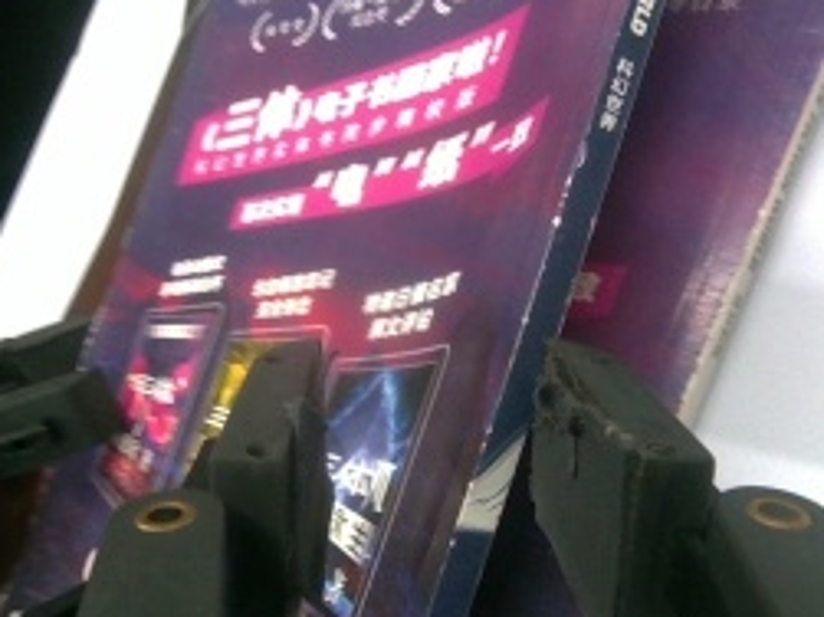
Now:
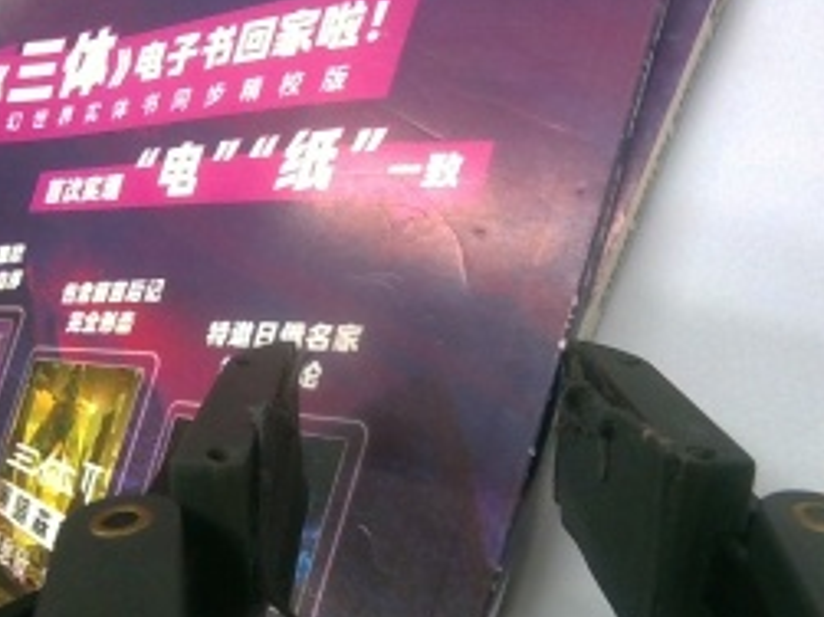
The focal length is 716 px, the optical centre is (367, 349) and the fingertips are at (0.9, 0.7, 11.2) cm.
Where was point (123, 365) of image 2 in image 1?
[300, 338]
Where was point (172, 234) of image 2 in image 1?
[341, 234]
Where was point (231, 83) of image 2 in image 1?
[390, 116]
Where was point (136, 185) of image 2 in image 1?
[313, 201]
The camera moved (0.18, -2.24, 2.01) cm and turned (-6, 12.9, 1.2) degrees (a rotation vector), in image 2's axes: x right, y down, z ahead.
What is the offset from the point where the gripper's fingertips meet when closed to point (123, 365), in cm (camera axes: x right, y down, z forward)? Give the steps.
Same point in image 1: (300, 338)
Lens distortion: small
Corrected for the turn = (300, 338) rotated by (6, -12.9, -1.2) degrees = (129, 263)
Parallax in y = 263 - 365 = -102 px
Pixels from centre = 263 - 349 = -86 px
Depth = (focal length * move down - pixels from centre * move ahead) / parallax = (716 * (-2.24) - (-86) * 2.01) / (-102) = (-1603.84 - (-172.86)) / (-102) = -1430.98 / (-102) = 14.0 cm
Right of the camera = (x - centre x) * depth / focal length = (123 - 367) * 14.0 / 716 = -4.8 cm
Down from the camera = (y - centre y) * depth / focal length = (365 - 349) * 14.0 / 716 = 0.3 cm
Offset = (right, down, depth) - fingertips = (-4.8, 0.3, 14.0) - (0.9, 0.7, 11.2) = (-5.7, -0.4, 2.8) cm
Between the fingers? no
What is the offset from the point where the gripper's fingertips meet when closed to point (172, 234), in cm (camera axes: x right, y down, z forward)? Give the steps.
Same point in image 1: (341, 234)
Lens distortion: small
Corrected for the turn = (341, 234) rotated by (6, -12.9, -1.2) degrees = (169, 152)
Parallax in y = 152 - 234 = -82 px
Pixels from centre = 152 - 349 = -197 px
Depth = (focal length * move down - pixels from centre * move ahead) / parallax = (716 * (-2.24) - (-197) * 2.01) / (-82) = (-1603.84 - (-395.97)) / (-82) = -1207.87 / (-82) = 14.7 cm
Right of the camera = (x - centre x) * depth / focal length = (172 - 367) * 14.7 / 716 = -4.0 cm
Down from the camera = (y - centre y) * depth / focal length = (234 - 349) * 14.7 / 716 = -2.4 cm
Offset = (right, down, depth) - fingertips = (-4.0, -2.4, 14.7) - (0.9, 0.7, 11.2) = (-4.9, -3.1, 3.5) cm
Between the fingers? no
